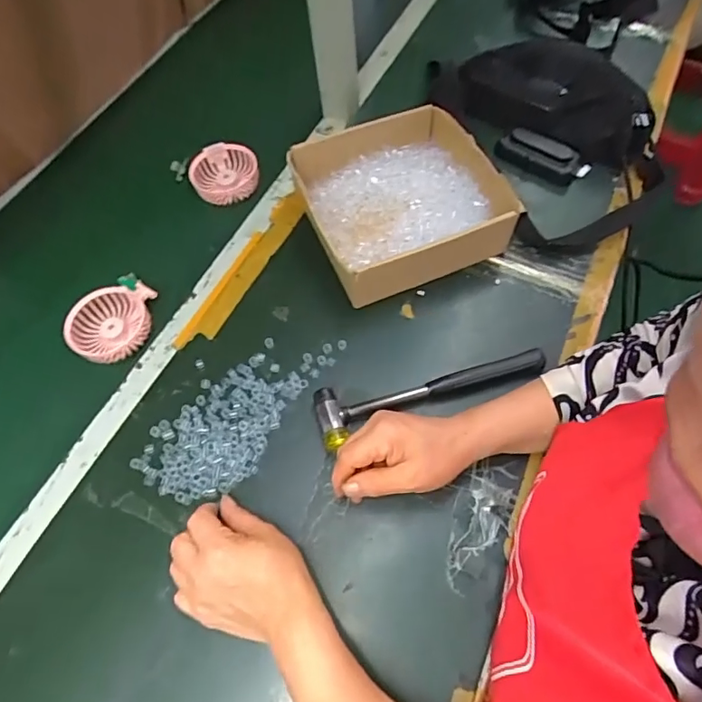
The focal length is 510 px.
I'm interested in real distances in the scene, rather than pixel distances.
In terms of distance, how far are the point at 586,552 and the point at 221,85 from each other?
3.407ft

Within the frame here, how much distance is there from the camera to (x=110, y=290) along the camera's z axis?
59.3 cm

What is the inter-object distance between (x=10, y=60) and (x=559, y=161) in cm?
67.4

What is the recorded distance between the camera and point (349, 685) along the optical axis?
1.154ft

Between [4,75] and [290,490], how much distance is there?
59.9cm

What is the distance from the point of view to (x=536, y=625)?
311 millimetres

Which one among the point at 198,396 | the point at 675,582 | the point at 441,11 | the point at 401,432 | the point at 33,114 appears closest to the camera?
the point at 675,582

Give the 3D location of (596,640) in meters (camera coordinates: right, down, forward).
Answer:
(0.124, 0.146, 0.259)

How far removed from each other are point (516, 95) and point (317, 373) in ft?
1.548

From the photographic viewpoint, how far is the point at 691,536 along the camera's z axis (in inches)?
4.24

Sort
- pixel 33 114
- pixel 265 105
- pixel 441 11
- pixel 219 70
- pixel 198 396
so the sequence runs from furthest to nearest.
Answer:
pixel 265 105
pixel 219 70
pixel 441 11
pixel 33 114
pixel 198 396

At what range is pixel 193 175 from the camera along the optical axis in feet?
2.260

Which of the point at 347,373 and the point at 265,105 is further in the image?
the point at 265,105

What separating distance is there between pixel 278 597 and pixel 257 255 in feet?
1.254

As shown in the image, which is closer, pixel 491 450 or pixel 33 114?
pixel 491 450

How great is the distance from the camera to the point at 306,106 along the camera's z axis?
1.120 meters

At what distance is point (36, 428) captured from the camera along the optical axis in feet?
2.610

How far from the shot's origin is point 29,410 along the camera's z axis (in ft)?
2.612

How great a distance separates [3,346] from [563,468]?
810mm

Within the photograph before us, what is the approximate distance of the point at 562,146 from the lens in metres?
0.636

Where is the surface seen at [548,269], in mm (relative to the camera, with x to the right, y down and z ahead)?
(227, -94, 590)

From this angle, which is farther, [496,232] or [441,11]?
[441,11]

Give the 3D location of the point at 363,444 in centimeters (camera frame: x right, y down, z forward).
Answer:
(1.0, 8.0, 43.6)
